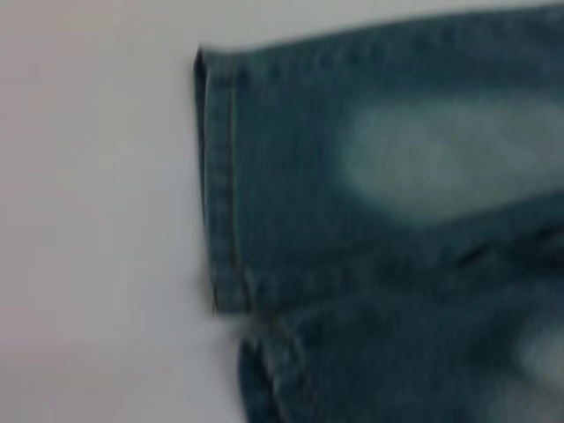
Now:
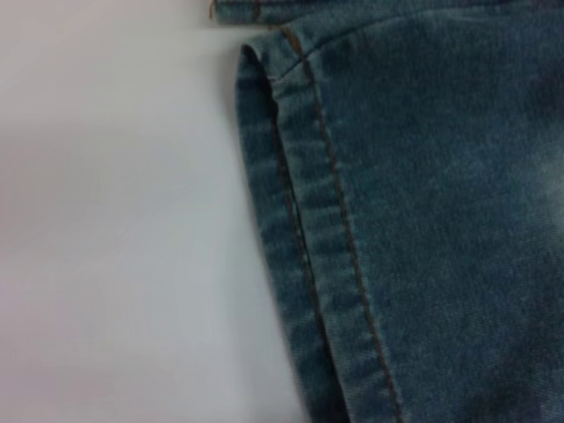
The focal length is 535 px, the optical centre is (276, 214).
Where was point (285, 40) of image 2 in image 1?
[274, 331]
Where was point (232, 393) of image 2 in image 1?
out of view
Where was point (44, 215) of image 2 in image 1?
out of view
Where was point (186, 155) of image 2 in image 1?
out of view
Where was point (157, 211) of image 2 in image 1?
out of view
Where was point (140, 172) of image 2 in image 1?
out of view
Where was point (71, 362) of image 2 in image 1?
out of view
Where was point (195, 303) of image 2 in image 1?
out of view
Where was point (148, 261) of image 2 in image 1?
out of view
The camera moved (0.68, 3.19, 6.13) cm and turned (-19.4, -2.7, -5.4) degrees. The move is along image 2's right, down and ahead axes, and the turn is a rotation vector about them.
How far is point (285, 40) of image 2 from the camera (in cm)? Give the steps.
Match in image 1: (274, 331)
Lens distortion: small
With the camera's turn undone = (274, 331) rotated by (19.4, 2.7, 5.4) degrees = (297, 148)
Parallax in y = 148 - 40 = 108 px
Pixels from centre = 148 - 214 = -66 px
Depth = (focal length × move down - pixels from centre × move ahead) / parallax = (535 × 3.19 - (-66) × 6.13) / 108 = (1706.65 - (-404.58)) / 108 = 2111.23 / 108 = 19.5 cm
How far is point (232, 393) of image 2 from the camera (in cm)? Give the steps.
Match in image 1: out of view, so can't triangulate
Depth by eye ≈ 19.6 cm
